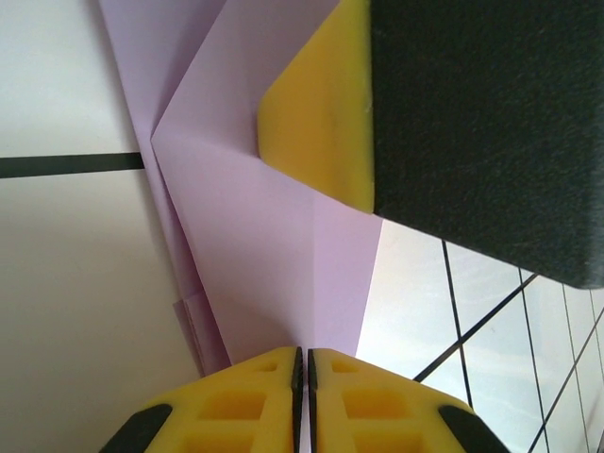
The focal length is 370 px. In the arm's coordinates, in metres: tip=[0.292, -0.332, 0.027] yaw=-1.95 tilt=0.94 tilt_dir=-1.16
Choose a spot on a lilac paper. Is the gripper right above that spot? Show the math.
Lilac paper: at (284, 255)
Spot straight below the gripper: (260, 354)
Gap right in the image ≈ 0.008 m
Gap up in the image ≈ 0.029 m
Image right, in the arm's axes = (cos(yaw), sin(yaw)) = (cos(-1.95), sin(-1.95)) = (-0.370, -0.929)
Image up, in the arm's axes = (-sin(yaw), cos(yaw)) = (0.929, -0.370)
Move = gap right × image right + gap up × image up = 0.008 × (-0.370, -0.929) + 0.029 × (0.929, -0.370) = (0.024, -0.018) m
Goal = tip + move = (0.292, -0.332) + (0.024, -0.018) = (0.316, -0.350) m
Distance to move = √(0.024² + (-0.018)²) = 0.030 m
Lined up (within 0.02 m)? 0.030 ≥ 0.02, so no
